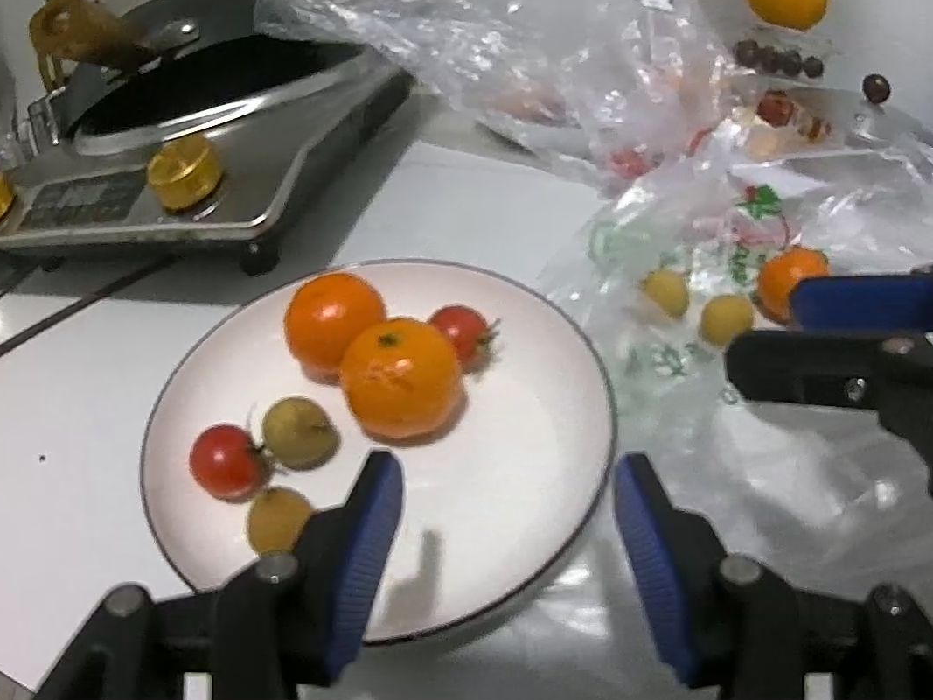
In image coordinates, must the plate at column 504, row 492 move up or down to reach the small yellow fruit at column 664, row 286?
Up
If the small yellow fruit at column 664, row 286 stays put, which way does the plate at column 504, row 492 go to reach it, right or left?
Right
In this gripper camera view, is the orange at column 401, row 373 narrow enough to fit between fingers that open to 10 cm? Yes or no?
Yes
